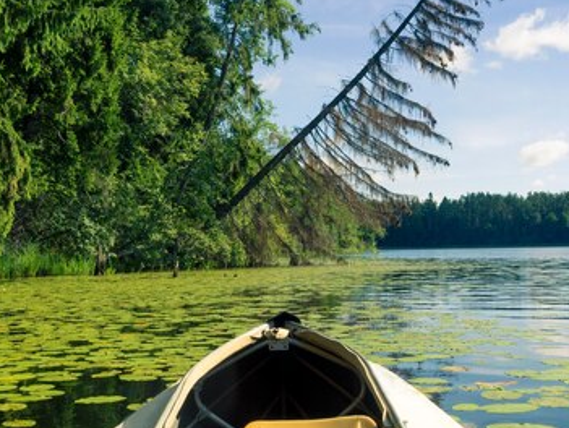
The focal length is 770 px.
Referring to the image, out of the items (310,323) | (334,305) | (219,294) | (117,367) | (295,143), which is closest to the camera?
(117,367)

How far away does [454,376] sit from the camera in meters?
6.71

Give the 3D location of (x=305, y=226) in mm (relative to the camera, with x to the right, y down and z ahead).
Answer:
(795, 437, 28379)

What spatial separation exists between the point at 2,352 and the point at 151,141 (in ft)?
55.6

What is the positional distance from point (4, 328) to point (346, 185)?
15.5m

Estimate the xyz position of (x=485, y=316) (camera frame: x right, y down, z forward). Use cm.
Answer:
(308, 158, 1162)

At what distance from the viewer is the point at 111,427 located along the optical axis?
5.21m

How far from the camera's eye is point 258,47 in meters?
27.0

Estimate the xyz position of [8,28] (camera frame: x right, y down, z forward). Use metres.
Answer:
(-5.80, -3.94, 16.53)

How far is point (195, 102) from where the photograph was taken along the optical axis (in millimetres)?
27121

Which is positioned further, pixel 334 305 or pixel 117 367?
pixel 334 305

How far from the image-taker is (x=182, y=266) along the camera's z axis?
28.0 metres

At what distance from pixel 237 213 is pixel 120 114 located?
5891mm

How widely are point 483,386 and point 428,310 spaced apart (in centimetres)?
652

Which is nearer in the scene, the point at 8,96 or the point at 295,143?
the point at 8,96

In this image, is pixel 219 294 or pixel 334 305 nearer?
pixel 334 305

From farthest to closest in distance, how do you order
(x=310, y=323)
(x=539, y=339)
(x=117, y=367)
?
1. (x=310, y=323)
2. (x=539, y=339)
3. (x=117, y=367)

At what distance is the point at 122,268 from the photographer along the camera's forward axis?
26547 mm

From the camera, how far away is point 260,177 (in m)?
25.5

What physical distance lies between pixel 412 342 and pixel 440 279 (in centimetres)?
1397

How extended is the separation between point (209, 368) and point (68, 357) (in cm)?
423

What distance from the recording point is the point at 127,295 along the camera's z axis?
16.0 m

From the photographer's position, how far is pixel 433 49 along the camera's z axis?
74.6 feet
